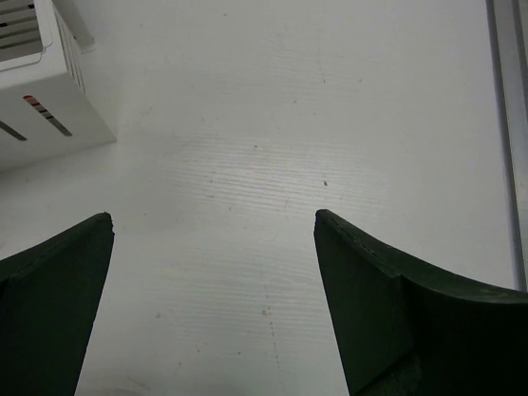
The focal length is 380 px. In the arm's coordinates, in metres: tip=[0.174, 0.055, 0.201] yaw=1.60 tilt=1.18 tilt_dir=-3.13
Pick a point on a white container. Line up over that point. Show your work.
White container: at (6, 103)
Where the gripper would land: (214, 256)
Error right in the picture ≈ -0.134 m
Error up in the picture ≈ 0.087 m
Picture right, in the arm's axes = (cos(yaw), sin(yaw)) = (cos(1.60), sin(1.60)) = (-0.029, 1.000)
Picture up, in the arm's axes = (-sin(yaw), cos(yaw)) = (-1.000, -0.029)
Move = error right × picture right + error up × picture up = -0.134 × (-0.029, 1.000) + 0.087 × (-1.000, -0.029) = (-0.083, -0.137) m
Target = tip + move = (0.174, 0.055) + (-0.083, -0.137) = (0.091, -0.082) m
Length of the move = √((-0.083)² + (-0.137)²) = 0.160 m
Lined up already (within 0.02 m)? 0.160 ≥ 0.02, so no
